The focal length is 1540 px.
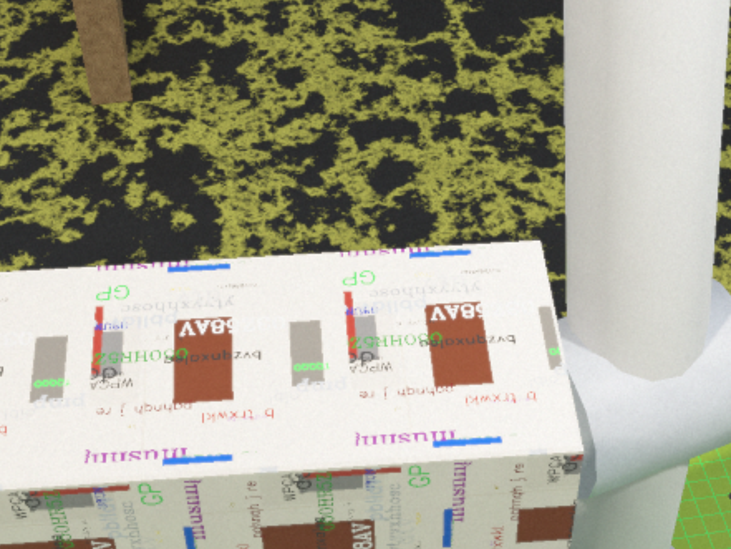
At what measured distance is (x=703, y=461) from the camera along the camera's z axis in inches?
25.92

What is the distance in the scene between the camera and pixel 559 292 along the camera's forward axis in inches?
80.15

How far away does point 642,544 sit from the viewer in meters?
0.518

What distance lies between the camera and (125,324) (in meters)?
0.313

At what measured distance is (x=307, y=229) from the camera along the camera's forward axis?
6.983 feet

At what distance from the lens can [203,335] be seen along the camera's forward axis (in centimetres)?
31.0

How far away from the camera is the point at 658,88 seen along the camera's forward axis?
403mm

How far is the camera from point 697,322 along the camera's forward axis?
457 mm

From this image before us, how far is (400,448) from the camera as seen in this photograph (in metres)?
0.289
